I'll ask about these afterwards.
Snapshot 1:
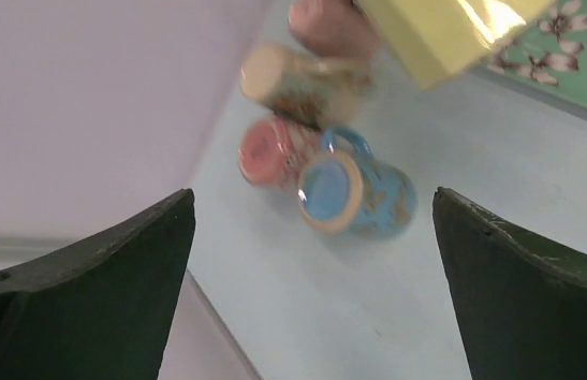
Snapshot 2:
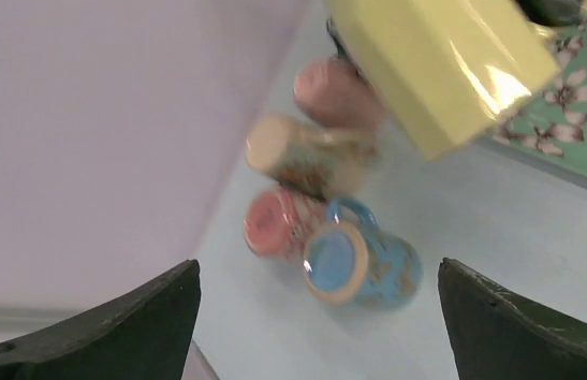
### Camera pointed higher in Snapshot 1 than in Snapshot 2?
no

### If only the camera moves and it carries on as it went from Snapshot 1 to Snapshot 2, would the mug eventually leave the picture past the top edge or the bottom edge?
the bottom edge

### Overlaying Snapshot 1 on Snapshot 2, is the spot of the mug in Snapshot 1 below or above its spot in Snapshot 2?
above

